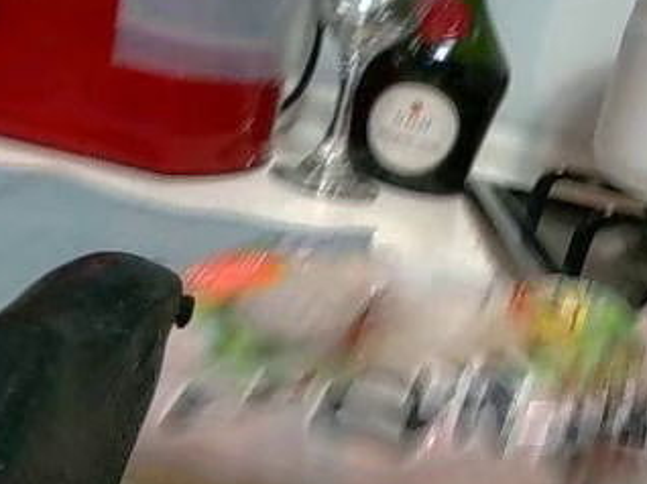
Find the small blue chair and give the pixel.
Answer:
Not visible
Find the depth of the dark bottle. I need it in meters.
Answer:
0.48 m
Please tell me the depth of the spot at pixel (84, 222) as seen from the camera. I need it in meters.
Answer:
0.31 m
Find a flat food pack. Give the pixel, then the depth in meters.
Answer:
(416, 405), 0.14 m
